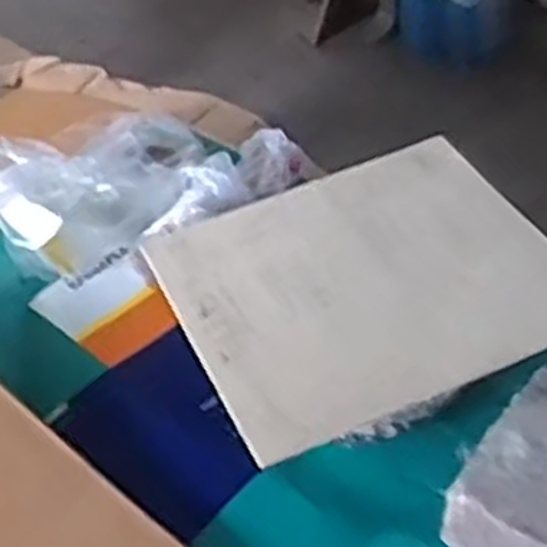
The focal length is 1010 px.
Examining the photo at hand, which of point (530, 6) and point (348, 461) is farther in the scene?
point (530, 6)

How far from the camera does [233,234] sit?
0.806m

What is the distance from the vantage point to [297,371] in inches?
28.10

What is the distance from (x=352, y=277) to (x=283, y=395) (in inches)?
4.83

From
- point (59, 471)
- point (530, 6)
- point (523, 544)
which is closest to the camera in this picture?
point (523, 544)

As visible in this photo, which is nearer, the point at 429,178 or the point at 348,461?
the point at 348,461

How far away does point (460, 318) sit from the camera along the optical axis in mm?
726

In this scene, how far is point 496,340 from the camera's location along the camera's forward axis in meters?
0.706

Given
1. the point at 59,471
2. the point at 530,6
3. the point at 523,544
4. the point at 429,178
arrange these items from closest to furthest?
the point at 523,544
the point at 59,471
the point at 429,178
the point at 530,6

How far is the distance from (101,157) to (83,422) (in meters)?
0.246

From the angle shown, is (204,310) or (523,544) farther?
(204,310)

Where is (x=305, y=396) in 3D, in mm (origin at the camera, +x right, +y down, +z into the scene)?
(21, 83, 695)

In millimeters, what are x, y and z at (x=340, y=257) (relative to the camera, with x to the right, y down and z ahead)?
(52, -13, 787)

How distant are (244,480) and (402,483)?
112mm

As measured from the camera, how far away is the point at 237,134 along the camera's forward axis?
3.542 ft

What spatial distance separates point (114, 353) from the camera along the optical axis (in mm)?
822

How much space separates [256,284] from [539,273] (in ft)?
0.685

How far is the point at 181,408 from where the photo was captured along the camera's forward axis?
784 mm

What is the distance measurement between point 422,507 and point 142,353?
0.251 meters

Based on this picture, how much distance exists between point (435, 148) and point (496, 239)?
0.112 metres

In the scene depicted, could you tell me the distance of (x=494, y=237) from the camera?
777 mm

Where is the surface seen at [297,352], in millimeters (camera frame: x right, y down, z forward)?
(17, 55, 727)

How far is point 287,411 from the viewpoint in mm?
684
